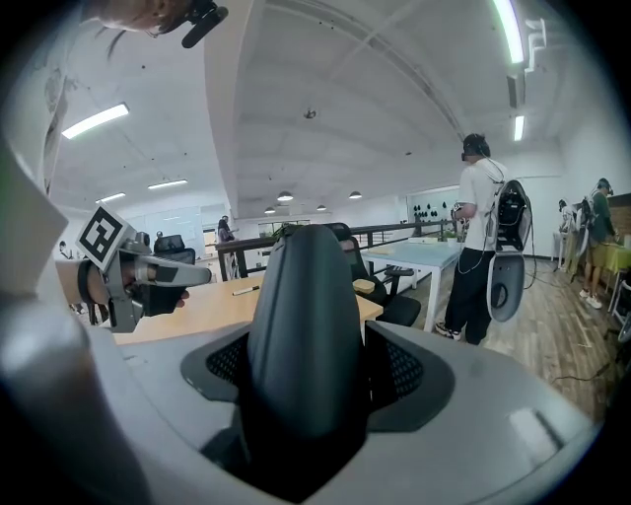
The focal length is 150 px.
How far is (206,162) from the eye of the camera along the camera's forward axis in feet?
10.247

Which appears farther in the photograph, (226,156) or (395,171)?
(395,171)

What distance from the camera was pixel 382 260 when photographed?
1230 millimetres

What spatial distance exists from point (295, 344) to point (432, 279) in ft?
3.794

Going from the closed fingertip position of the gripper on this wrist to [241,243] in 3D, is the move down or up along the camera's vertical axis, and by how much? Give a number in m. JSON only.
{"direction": "up", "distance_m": 0.100}

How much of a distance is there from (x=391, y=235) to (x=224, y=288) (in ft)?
14.196

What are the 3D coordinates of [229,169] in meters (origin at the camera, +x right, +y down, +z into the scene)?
(-1.446, -1.349, 2.110)

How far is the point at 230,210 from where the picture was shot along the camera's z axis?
4597 millimetres

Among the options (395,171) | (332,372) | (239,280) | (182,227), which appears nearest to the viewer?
(332,372)

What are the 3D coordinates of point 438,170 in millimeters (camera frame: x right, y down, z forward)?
(4303, -2777, 3934)

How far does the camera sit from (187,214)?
12.530 ft

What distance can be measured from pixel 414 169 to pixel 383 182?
128.3 cm

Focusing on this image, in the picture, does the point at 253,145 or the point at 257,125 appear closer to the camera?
the point at 257,125

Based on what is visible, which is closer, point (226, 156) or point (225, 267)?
point (225, 267)

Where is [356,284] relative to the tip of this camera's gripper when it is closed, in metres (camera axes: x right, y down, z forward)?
(0.328, 0.222, 1.011)

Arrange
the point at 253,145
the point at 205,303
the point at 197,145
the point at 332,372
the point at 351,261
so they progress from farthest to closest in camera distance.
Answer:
the point at 253,145, the point at 197,145, the point at 351,261, the point at 205,303, the point at 332,372

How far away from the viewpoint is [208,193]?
4.131m

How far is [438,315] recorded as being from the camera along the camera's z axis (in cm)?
131.3

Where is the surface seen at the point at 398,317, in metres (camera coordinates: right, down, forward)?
(0.525, 0.426, 0.813)

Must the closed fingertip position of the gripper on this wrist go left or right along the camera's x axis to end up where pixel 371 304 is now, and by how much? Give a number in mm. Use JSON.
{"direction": "right", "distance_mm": 209}

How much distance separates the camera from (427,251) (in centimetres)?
122.0

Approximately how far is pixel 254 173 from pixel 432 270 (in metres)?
5.280

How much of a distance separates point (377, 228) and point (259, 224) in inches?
243.93

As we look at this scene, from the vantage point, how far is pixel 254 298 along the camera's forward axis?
0.646 meters

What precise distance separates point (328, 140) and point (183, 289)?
445.1 cm

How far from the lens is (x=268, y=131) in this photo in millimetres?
2893

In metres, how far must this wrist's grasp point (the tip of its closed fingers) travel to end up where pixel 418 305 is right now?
1.125
